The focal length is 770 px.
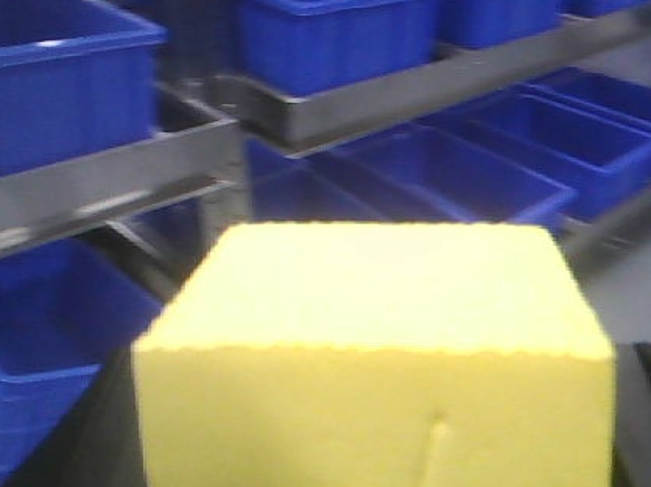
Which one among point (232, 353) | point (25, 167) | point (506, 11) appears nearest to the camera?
point (232, 353)

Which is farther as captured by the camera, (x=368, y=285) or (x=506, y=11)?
(x=506, y=11)

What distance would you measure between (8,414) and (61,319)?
0.577 metres

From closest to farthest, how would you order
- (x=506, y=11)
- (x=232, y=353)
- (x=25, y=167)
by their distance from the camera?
(x=232, y=353) → (x=25, y=167) → (x=506, y=11)

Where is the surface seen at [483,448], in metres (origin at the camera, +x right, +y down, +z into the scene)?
(0.017, 0.022, 0.085)

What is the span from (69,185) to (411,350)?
98.1 centimetres

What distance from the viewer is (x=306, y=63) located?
1237 mm

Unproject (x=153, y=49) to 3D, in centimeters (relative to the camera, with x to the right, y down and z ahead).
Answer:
(-22.6, -25.8, 102.3)

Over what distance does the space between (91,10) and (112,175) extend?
0.852ft

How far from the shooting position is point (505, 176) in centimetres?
211.9

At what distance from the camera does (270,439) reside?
3.36 inches

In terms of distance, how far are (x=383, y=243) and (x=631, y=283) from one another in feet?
9.066

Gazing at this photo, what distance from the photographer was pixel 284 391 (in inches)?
3.28

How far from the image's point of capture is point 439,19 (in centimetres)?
154.4

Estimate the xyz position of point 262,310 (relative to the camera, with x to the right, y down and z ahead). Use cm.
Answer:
(-0.7, 0.8, 8.8)

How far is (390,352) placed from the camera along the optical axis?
0.266 ft

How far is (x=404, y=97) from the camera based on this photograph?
1.405m

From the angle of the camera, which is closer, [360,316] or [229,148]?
[360,316]

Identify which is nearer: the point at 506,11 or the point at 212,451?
the point at 212,451

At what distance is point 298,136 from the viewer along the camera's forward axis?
126.5cm

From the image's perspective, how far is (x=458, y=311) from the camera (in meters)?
0.088

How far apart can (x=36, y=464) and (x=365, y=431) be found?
41mm
